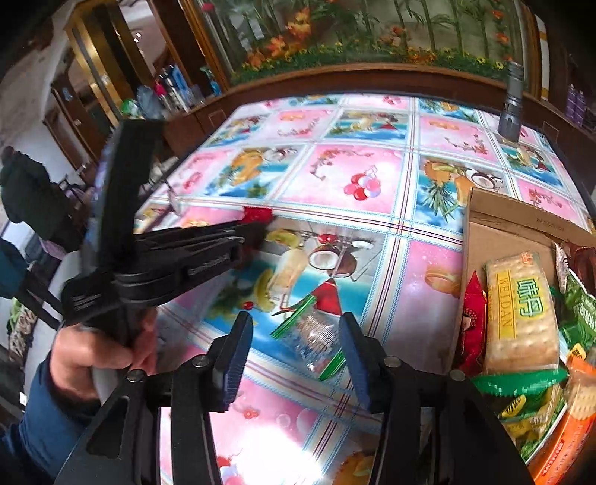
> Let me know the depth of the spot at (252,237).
It's roughly 8.2in from the lens.
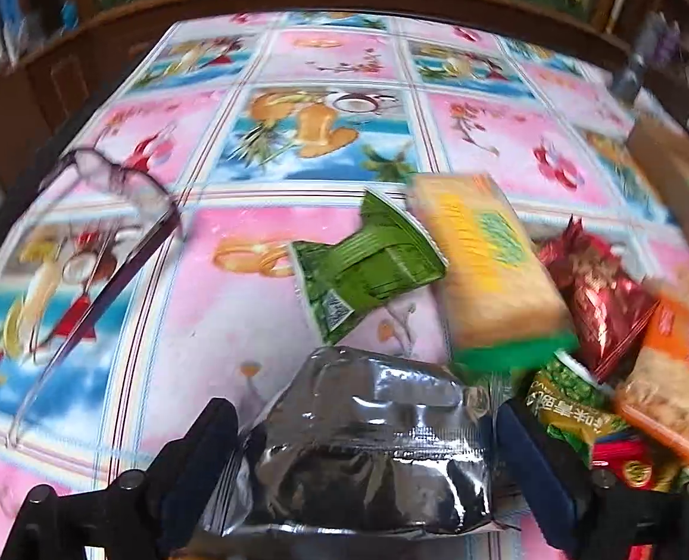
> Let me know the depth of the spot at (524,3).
It's roughly 34.0in from the lens.
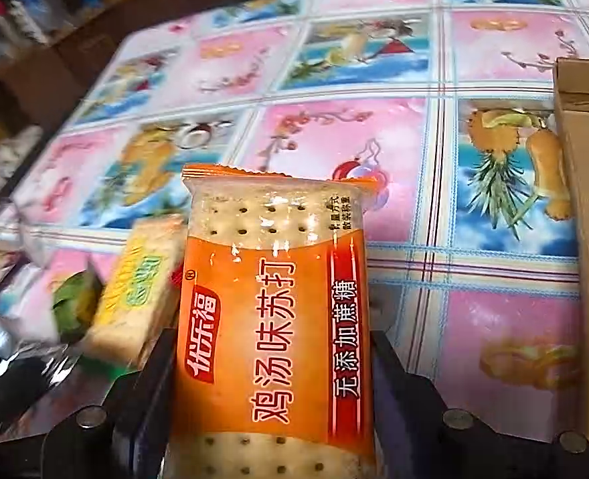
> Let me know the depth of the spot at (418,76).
It's roughly 11.3in from the lens.
